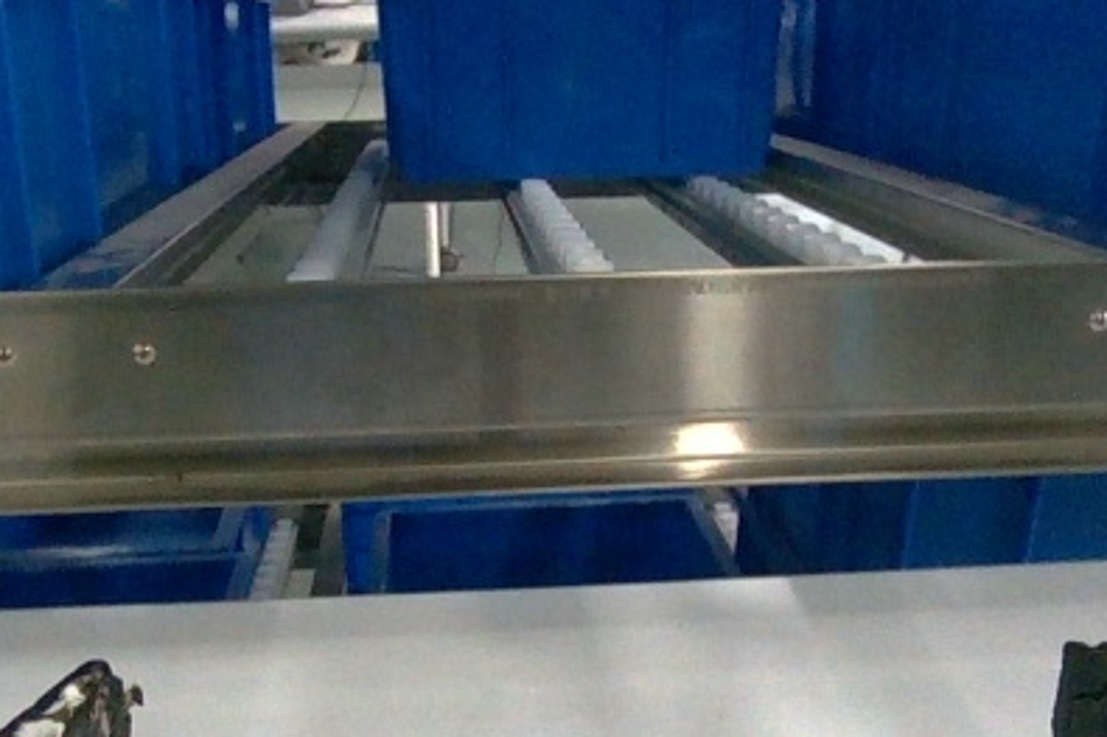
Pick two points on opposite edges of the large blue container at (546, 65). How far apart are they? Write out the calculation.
Actual span ≈ 32.1 cm
Endpoints: (385, 70), (774, 59)
Span in the image = √((774 - 385)² + (70 - 59)²) = 389 px
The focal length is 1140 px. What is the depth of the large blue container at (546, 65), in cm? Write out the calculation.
Distance = focal length × actual span / span in the image = 1140 × 32.1 / 389 = 94.1 cm
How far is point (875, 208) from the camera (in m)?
0.777
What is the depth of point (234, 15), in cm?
100.4
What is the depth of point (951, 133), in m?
0.814
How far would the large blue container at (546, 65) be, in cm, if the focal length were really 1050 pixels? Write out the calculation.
Distance = focal length × actual span / span in the image = 1050 × 32.1 / 389 = 86.6 cm
